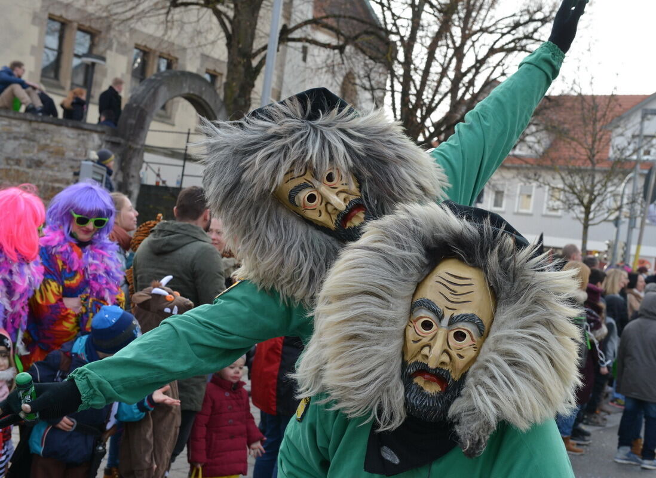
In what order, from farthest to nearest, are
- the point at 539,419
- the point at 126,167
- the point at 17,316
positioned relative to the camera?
the point at 126,167
the point at 17,316
the point at 539,419

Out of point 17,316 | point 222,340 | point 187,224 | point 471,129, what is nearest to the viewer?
point 222,340

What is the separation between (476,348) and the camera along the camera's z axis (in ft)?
6.41

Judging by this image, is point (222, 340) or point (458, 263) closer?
point (458, 263)

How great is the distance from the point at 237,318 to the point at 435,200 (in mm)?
807

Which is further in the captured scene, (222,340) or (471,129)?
(471,129)

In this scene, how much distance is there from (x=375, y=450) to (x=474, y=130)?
1.51 metres

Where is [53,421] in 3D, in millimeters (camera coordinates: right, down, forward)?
(-1328, 883, 3740)

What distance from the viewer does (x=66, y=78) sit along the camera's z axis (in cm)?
1912

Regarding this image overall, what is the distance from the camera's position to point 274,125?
271 centimetres

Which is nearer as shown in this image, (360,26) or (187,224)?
(187,224)

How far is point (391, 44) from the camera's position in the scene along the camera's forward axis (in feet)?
45.8

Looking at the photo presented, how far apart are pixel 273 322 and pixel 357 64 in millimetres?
14940

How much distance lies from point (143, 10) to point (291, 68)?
33.6 ft

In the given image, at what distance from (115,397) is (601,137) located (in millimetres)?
21397

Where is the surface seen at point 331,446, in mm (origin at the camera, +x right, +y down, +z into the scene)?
(11, 567, 2115)

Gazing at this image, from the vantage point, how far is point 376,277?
201cm

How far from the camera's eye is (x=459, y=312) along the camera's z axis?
1.95 meters

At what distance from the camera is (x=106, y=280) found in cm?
434

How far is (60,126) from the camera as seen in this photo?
1141 centimetres

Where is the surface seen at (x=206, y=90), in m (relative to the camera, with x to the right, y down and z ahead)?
(-2.04, -2.50, 12.99)

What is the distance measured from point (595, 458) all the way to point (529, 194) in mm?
38982

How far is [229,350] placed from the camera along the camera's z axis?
263 centimetres
